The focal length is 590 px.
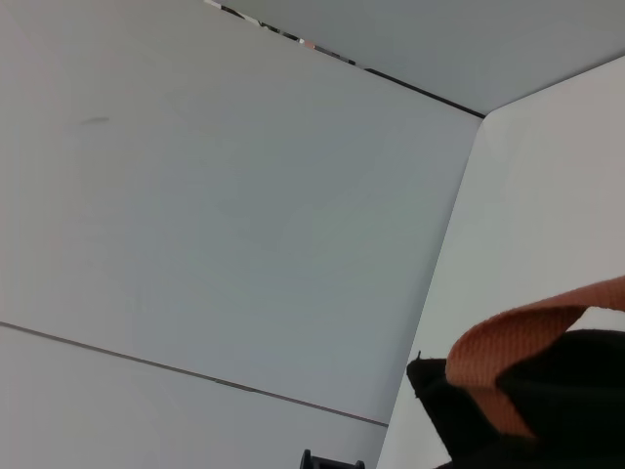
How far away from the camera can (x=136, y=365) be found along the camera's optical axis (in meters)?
0.647

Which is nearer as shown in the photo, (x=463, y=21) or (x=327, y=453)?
(x=463, y=21)

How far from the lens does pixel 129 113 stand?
63.9cm

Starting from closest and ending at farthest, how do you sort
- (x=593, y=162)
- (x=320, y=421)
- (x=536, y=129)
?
(x=593, y=162) → (x=536, y=129) → (x=320, y=421)

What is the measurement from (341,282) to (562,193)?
27.5 centimetres

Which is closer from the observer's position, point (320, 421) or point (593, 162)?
point (593, 162)

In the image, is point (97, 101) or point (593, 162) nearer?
point (593, 162)

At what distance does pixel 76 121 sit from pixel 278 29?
243 mm

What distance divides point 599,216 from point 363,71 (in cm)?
33.7

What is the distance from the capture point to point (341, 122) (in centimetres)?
69.8

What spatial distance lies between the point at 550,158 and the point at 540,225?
0.069 meters

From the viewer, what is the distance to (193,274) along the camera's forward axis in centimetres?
66.1

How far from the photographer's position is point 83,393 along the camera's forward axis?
0.634 metres

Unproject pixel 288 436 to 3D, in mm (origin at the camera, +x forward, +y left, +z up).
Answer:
(691, 35, -233)

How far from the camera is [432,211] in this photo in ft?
2.392

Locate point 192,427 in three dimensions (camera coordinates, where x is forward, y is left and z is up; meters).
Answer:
(0.663, 0.140, -0.213)

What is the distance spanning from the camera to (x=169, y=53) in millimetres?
647

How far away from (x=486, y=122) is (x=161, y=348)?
461mm

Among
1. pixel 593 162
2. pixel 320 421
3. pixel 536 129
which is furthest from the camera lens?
pixel 320 421

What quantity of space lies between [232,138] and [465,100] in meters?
0.275

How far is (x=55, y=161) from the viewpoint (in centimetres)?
62.3

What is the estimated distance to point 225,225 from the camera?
66.7cm

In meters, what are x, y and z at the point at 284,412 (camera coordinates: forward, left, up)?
(0.689, 0.040, -0.205)
